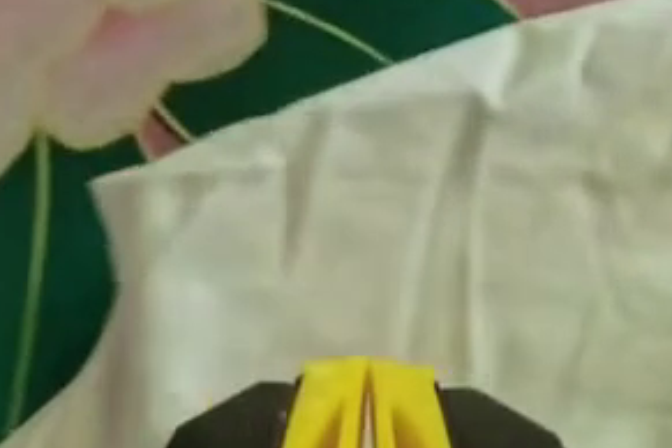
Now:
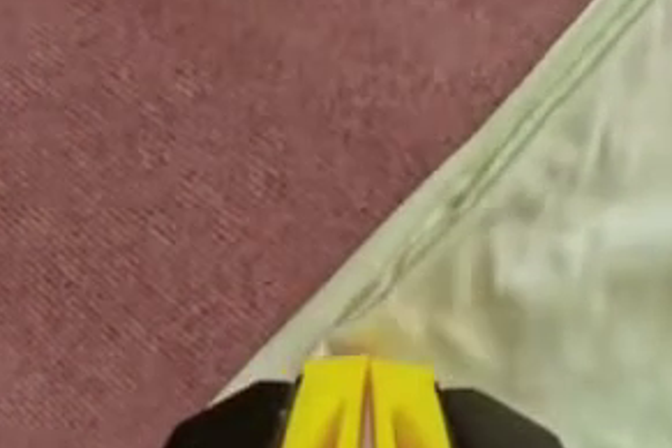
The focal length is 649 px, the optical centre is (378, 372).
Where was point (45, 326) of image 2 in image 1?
out of view
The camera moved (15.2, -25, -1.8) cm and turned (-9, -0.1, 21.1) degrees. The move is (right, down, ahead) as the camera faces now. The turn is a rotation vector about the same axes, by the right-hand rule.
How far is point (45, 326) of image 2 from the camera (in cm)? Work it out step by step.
In image 1: out of view, so can't triangulate
Estimated depth: about 19.1 cm
